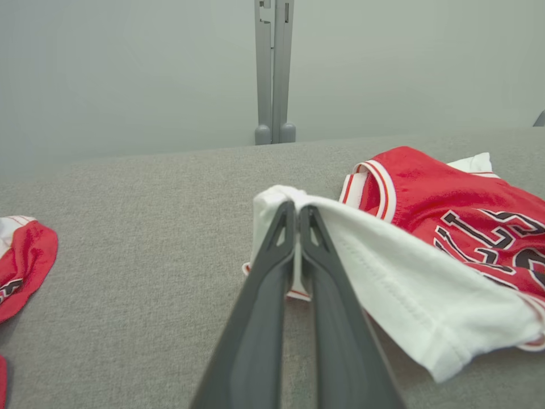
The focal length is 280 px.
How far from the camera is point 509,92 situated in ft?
2.560

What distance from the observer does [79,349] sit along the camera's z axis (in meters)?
0.193

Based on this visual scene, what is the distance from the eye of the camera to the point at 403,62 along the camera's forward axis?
65.4 cm

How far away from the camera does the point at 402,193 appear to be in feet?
0.857

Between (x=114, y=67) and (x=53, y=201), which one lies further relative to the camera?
(x=114, y=67)

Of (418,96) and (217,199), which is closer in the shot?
(217,199)

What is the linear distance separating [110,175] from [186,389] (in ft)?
0.863

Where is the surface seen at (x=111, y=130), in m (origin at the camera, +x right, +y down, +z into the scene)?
(-0.360, -0.167, 0.628)

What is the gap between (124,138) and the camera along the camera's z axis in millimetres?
646

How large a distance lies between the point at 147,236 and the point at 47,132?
20.87 inches

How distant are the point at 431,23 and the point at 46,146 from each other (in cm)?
92.1

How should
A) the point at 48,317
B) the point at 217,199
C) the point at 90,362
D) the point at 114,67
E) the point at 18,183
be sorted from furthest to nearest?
the point at 114,67, the point at 18,183, the point at 217,199, the point at 48,317, the point at 90,362

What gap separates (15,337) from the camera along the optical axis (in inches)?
7.80

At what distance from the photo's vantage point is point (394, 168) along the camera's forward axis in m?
0.278

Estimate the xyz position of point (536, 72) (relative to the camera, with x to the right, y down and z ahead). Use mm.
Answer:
(797, -399, 748)

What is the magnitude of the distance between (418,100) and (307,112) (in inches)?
12.67

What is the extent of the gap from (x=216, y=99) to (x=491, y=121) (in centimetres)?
87.3

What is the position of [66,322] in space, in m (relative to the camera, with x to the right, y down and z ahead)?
(-0.150, 0.086, 0.206)

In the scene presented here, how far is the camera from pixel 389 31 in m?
0.596

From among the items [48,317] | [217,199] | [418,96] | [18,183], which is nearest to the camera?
[48,317]

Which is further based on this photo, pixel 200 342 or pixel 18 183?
pixel 18 183

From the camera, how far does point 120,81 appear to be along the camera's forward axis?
1.845 feet

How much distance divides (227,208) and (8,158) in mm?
643
